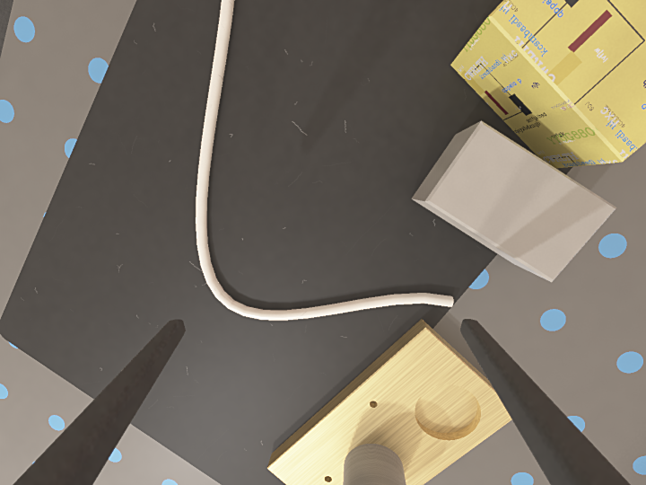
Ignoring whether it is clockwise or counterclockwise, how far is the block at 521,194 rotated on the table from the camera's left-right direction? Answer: 32°
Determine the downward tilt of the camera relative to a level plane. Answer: 78°
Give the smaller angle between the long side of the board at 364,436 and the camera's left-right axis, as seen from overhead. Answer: 48°
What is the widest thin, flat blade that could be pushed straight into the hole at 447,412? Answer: 1.4 inches
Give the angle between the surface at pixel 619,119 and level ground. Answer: 0°
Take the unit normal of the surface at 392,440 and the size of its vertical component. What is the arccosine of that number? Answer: 0°
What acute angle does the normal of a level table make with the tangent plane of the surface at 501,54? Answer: 0°
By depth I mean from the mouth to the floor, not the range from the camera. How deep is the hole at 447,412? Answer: 0.2 inches
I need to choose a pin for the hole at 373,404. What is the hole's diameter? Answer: 0.2 inches
